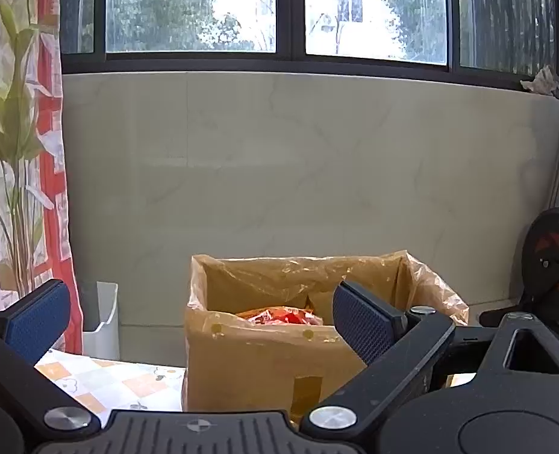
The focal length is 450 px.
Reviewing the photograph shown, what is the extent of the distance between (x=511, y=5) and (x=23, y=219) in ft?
7.286

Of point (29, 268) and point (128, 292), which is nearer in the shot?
point (29, 268)

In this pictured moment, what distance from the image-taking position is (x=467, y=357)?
97 mm

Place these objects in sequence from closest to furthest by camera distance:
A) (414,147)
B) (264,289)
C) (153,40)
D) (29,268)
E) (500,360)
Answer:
(500,360) < (264,289) < (29,268) < (153,40) < (414,147)

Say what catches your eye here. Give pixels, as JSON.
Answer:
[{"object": "white bin", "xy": [103, 317]}]

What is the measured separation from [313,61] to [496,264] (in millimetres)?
1246

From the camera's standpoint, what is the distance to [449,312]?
468 mm

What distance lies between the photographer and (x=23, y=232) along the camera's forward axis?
68.9 centimetres

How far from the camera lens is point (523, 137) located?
178.1 centimetres

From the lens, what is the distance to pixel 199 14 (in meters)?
1.554

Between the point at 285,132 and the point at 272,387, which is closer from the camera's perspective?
the point at 272,387

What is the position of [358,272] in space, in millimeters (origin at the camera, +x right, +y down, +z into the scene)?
(110, 63, 615)

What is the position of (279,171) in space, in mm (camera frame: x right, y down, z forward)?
(2, -198, 1623)

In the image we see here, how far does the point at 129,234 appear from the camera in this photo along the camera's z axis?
5.169 feet

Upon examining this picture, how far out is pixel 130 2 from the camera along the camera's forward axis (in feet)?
4.882

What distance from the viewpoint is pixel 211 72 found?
1475 millimetres

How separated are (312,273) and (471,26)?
1729 mm

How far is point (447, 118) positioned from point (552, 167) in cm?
67.8
